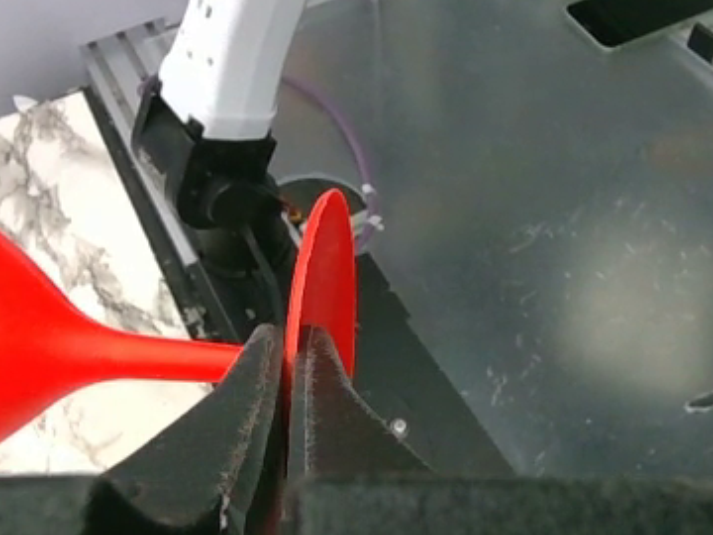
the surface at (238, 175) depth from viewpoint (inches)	19
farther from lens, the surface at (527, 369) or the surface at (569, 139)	surface at (569, 139)
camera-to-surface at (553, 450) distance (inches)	19
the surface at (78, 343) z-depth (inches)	7
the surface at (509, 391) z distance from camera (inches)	20
